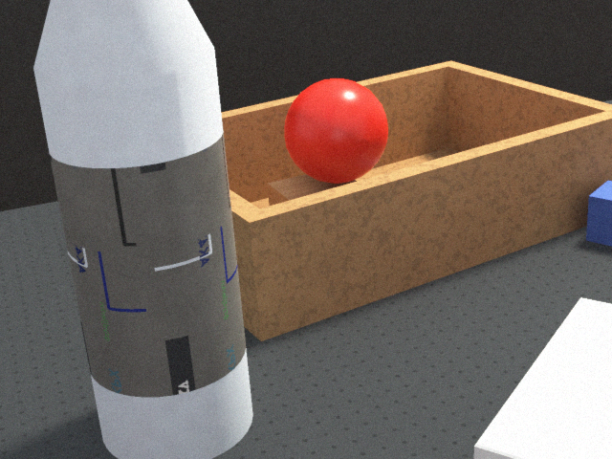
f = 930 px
How far into the scene is the spot at [185, 35], counting from the camera?
1: 18 cm
2: 37 cm
3: 26 cm
Answer:
2
State how much farther from the camera the spot at [469, 90] is than the spot at [157, 132].
1: 23 cm
2: 39 cm
Answer:
2
I need to know: is the spot at [521, 452] nearer the camera than the spot at [206, 378] is?
1: No
2: Yes
Answer:
2
Find the distance between the spot at [521, 452] and the spot at [206, 378].
1: 15 cm
2: 33 cm
3: 7 cm
Answer:
1
What's the distance to the spot at [255, 435] from the camera position?
1: 45 cm
2: 27 cm
3: 76 cm
Answer:
1
